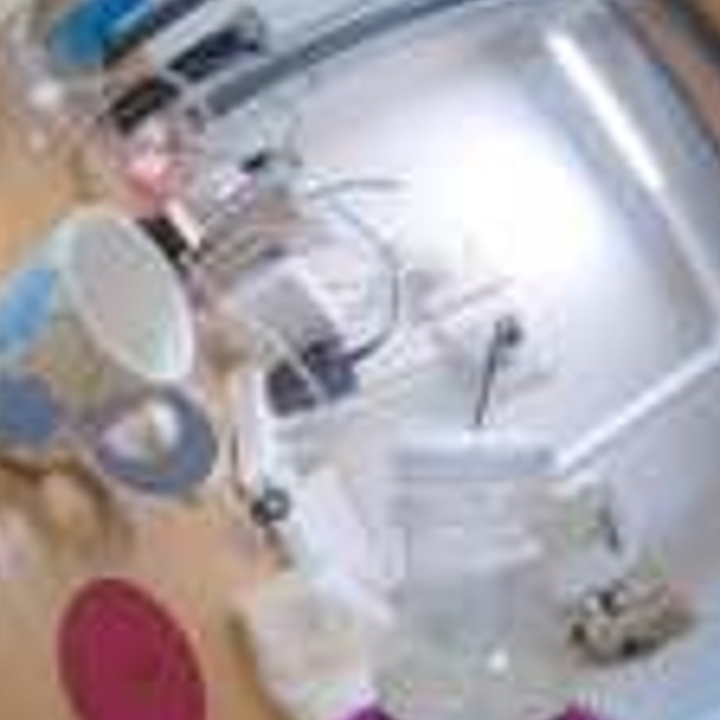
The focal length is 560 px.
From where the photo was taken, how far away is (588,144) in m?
0.509

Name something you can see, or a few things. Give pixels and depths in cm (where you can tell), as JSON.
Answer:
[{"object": "clear plastic water bottle", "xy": [478, 671]}, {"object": "red round coaster", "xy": [131, 671], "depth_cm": 20.4}, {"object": "glass", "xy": [41, 99]}]

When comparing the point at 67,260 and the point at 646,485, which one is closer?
the point at 67,260

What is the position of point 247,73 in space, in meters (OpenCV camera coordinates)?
(-0.137, -0.322, 0.556)

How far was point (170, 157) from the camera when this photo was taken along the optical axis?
0.516m

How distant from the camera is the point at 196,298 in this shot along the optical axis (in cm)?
43.4

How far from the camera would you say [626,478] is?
0.462m

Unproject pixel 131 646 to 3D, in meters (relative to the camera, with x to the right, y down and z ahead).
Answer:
(-0.109, 0.119, 0.214)

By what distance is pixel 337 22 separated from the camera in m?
0.544

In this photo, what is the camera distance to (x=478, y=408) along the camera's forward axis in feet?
1.571

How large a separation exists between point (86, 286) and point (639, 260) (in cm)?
46.3

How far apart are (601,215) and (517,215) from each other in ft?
0.266

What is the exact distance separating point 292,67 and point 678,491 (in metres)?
0.591

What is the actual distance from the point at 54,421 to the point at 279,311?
9.97 inches

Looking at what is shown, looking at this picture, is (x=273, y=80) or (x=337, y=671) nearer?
(x=337, y=671)

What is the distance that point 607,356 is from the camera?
481 millimetres

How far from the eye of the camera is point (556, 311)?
0.497 m

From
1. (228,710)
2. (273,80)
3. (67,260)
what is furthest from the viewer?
(273,80)
